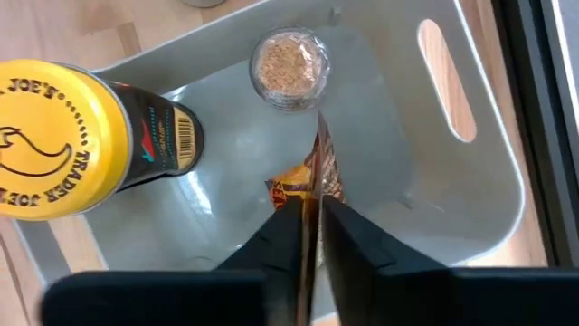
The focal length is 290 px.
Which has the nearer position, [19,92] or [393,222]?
[19,92]

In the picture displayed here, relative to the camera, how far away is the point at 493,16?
0.19 metres

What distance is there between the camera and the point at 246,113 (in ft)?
0.63

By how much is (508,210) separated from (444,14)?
0.266ft

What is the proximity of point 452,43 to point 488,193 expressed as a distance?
0.06 metres

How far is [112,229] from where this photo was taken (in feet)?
0.66

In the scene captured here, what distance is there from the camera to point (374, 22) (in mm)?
167

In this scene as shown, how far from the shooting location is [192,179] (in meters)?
0.20

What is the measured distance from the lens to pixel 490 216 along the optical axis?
0.395 feet

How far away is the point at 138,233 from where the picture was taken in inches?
7.88

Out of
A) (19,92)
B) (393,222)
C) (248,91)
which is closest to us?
(19,92)

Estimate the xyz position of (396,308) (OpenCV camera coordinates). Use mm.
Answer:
(19, 25, 50)

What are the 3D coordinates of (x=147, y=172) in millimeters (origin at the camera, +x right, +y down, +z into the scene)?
(-59, 5, 123)

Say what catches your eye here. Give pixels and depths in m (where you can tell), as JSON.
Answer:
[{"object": "grey bin", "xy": [470, 196], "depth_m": 0.132}, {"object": "snack packet", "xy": [318, 177]}]

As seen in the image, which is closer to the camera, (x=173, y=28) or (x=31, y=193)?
(x=31, y=193)

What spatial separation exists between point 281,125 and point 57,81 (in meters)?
0.13

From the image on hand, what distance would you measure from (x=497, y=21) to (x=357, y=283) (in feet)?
0.68

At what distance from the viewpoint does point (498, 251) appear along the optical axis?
200 mm
